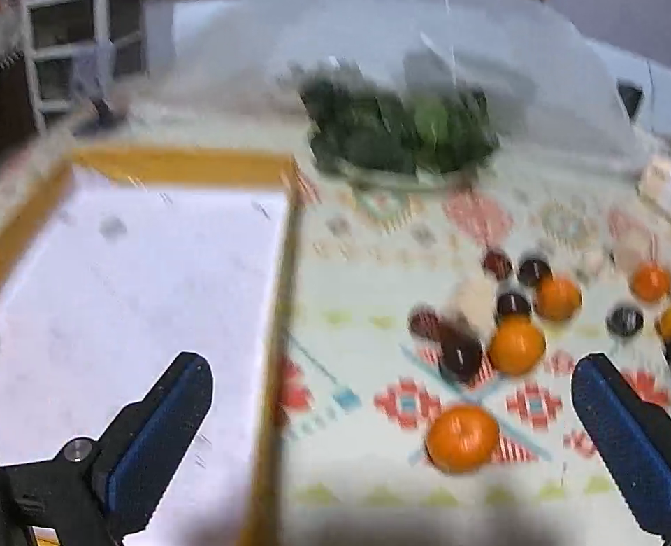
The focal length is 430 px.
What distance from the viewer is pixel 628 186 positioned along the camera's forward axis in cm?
44.1

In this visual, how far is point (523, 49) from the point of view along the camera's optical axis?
0.49 meters

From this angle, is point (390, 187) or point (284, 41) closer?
point (390, 187)

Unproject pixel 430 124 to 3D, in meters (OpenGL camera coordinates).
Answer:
(0.090, 0.143, -0.391)

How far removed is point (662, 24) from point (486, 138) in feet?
5.04

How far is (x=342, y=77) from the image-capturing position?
0.59 meters

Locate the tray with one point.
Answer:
(271, 317)

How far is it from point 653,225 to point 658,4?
1449 millimetres

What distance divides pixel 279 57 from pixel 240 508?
53.8 cm

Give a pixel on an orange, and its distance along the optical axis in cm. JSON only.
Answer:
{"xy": [461, 436], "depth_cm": 19.5}

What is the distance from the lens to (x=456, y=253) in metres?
0.34

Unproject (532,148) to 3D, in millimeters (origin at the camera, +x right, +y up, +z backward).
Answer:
(245, 153, -480)

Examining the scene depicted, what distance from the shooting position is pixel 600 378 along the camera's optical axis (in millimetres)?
87

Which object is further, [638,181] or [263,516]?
[638,181]

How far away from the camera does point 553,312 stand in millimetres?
273

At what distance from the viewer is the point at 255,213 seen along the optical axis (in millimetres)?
370

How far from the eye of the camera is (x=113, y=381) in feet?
0.78

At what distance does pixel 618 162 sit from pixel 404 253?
349 mm

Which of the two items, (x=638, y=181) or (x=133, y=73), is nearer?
(x=638, y=181)
